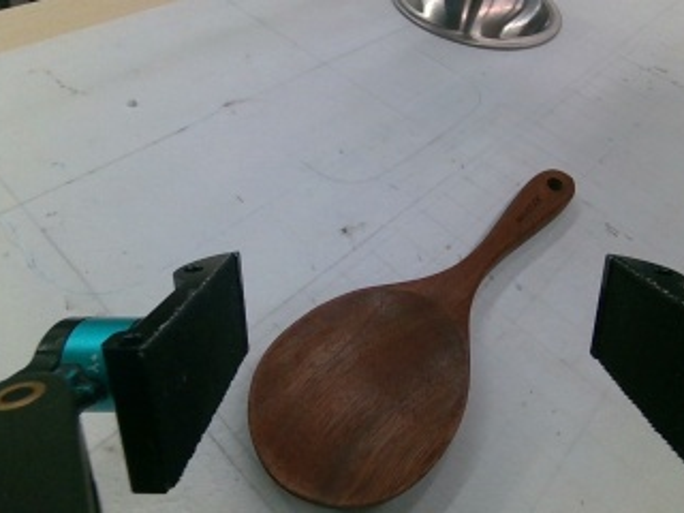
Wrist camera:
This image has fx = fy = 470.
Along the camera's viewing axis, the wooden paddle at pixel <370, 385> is 0.175 m out.
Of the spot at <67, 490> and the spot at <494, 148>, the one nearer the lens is the spot at <67, 490>.
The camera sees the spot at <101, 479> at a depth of 0.163 m.
